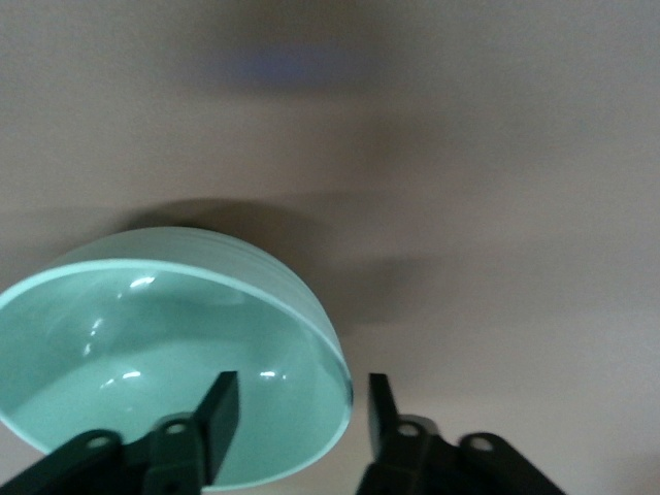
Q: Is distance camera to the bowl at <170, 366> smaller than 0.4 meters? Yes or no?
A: Yes.
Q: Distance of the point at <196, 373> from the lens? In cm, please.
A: ~19.9 centimeters.
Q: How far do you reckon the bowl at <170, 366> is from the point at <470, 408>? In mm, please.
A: ~180 millimeters.
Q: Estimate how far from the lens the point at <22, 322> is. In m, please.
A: ~0.143 meters.
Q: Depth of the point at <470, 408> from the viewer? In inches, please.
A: ~9.8 inches.
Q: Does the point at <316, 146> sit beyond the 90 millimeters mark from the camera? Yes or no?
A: Yes.
